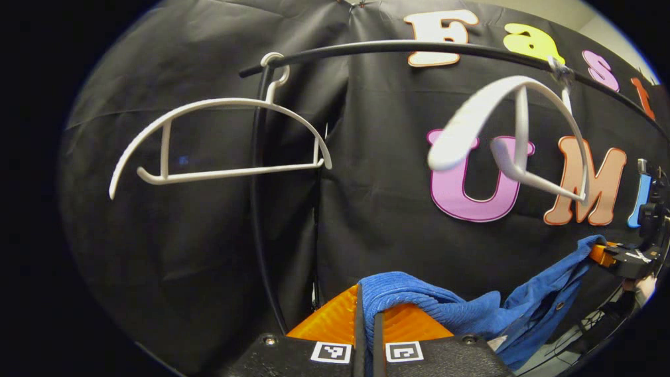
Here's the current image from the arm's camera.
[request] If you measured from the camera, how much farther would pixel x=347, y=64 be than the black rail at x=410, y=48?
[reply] Roughly 18.8 in.
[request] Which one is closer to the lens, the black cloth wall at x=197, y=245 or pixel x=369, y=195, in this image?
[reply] The black cloth wall at x=197, y=245.
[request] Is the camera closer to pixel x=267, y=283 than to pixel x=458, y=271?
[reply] Yes.
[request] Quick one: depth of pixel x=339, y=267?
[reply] Roughly 27.2 in.
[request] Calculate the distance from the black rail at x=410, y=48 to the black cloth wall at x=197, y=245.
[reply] Roughly 20.4 in.
